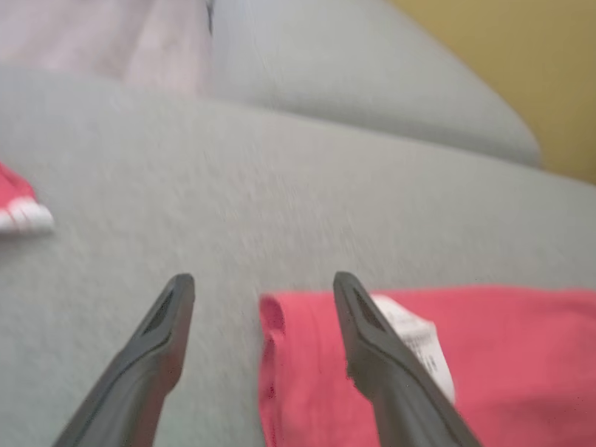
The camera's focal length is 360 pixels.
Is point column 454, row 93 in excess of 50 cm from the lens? yes
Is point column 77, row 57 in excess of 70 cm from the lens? yes
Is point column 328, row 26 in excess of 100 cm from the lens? no
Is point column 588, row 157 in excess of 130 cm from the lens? no
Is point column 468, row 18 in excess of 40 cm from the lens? yes
